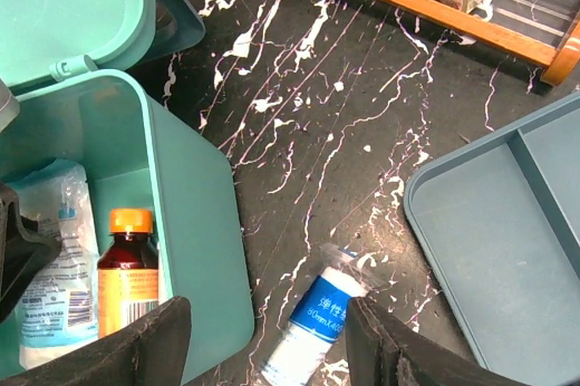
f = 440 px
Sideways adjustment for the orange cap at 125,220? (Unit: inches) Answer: It comes to 4.0 in left.
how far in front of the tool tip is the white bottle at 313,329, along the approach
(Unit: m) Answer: Still 0.054 m.
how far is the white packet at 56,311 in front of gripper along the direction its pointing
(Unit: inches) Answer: Close to 3.5 in.
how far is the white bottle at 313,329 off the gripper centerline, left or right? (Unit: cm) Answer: Roughly 2.3 cm right.
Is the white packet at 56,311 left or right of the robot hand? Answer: Should be left.
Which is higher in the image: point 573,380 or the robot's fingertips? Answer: The robot's fingertips are higher in the image.
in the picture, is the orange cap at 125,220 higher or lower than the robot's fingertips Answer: In the picture, the orange cap at 125,220 appears higher than the robot's fingertips.
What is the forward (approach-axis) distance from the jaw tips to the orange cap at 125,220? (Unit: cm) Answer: 12.4 cm forward.
